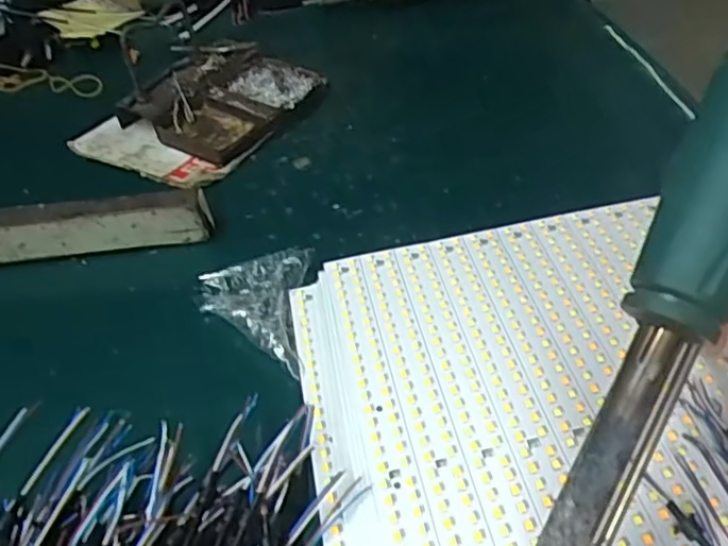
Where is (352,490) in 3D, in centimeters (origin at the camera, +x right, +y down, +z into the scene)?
(-0.4, 8.2, 25.4)

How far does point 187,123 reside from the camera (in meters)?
0.461

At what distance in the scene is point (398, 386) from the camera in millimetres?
282

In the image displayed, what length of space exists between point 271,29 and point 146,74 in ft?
0.386

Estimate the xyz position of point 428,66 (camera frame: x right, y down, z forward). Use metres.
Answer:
(0.049, -0.157, 0.509)

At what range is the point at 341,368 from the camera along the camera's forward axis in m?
0.299

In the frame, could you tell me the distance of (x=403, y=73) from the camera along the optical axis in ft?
1.643

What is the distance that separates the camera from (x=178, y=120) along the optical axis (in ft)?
1.502

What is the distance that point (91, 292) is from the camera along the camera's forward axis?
1.248 ft

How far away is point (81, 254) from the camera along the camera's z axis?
38.1 centimetres

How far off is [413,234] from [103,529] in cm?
21.6

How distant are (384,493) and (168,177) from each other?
26.5 centimetres

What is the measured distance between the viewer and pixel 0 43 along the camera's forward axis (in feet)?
1.928

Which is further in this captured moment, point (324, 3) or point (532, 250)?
point (324, 3)

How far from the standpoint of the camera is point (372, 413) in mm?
272

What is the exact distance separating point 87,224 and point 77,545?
19.4cm

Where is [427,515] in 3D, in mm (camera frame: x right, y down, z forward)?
(23, 87, 239)

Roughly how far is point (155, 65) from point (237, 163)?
0.153 metres

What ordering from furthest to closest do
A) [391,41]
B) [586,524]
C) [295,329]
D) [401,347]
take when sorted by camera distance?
[391,41] > [295,329] > [401,347] > [586,524]

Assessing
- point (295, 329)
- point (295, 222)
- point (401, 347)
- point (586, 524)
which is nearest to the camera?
point (586, 524)

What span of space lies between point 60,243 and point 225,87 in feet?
0.600

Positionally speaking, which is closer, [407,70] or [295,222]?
[295,222]

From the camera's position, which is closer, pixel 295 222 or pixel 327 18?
pixel 295 222
